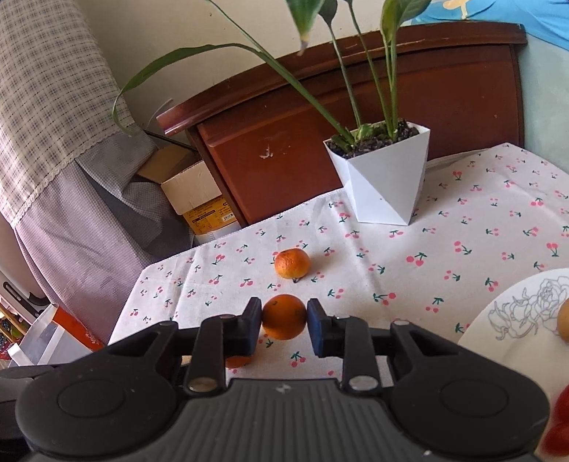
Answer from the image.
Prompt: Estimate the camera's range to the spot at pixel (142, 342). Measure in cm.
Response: 7.5

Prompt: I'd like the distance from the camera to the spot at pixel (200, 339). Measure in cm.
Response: 7.7

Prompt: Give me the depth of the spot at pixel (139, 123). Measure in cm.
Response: 65.6

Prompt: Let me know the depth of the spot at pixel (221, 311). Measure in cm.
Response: 24.2

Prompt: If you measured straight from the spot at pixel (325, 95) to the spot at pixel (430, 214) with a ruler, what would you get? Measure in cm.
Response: 16.3

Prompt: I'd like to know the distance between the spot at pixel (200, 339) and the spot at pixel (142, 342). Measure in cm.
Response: 2.0

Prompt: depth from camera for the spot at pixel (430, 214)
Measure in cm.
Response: 24.4

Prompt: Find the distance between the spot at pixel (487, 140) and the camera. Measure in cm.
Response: 28.7

